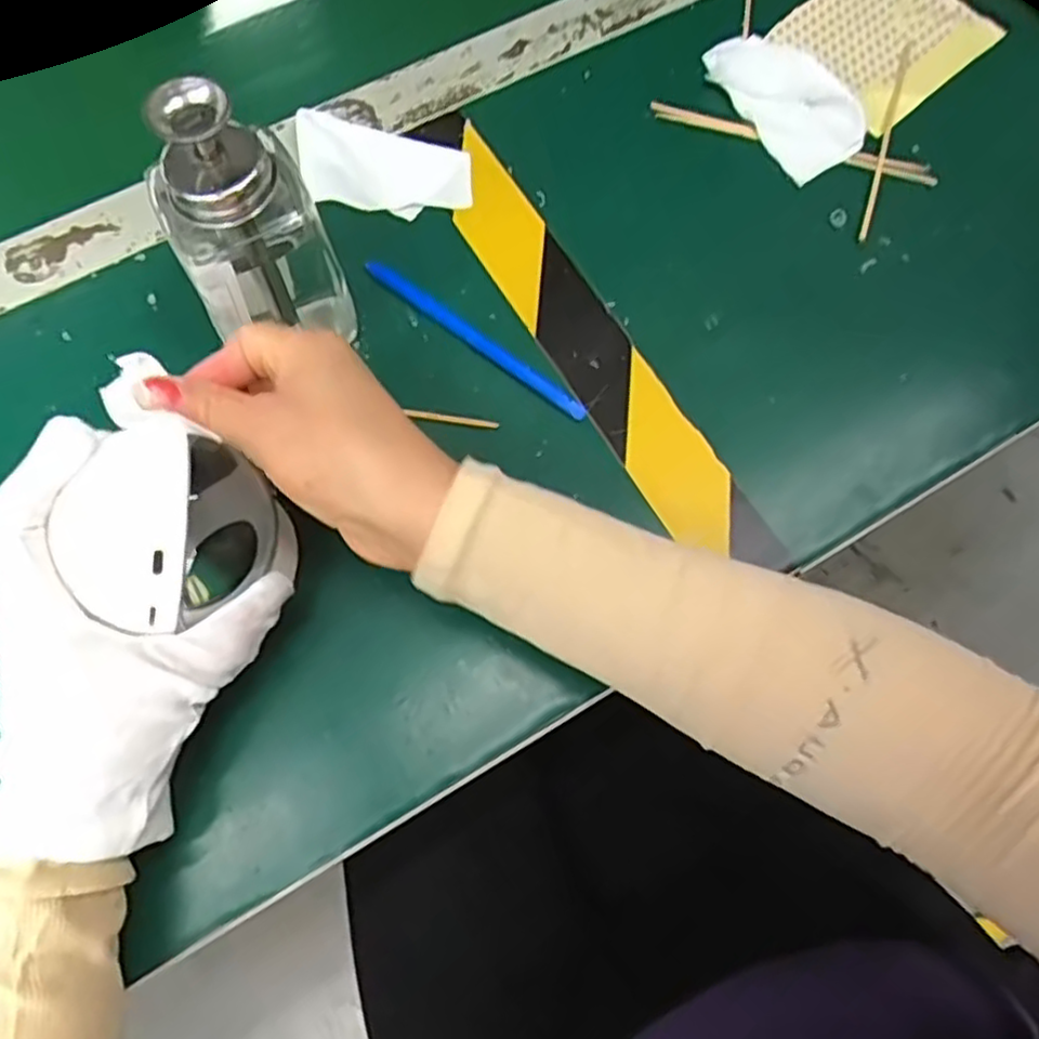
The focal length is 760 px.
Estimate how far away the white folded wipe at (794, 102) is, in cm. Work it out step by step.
Edge pixels: (732, 38), (836, 165)
True span ≈ 8.6 cm
Span in the image = sqrt((836 - 732)^2 + (165 - 38)^2) = 164 px
Distance = focal length * true span / span in the image = 760 * 8.6 / 164 = 39.9 cm
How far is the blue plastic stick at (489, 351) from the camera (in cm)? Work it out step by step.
Edge pixels: (367, 263), (586, 417)
True span ≈ 12.7 cm
Span in the image = sqrt((586 - 367)^2 + (417 - 263)^2) = 268 px
Distance = focal length * true span / span in the image = 760 * 12.7 / 268 = 36.0 cm
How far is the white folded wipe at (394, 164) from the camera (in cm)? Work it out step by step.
Edge pixels: (296, 149), (472, 194)
True span ≈ 9.2 cm
Span in the image = sqrt((472 - 296)^2 + (194 - 149)^2) = 182 px
Distance = focal length * true span / span in the image = 760 * 9.2 / 182 = 38.4 cm
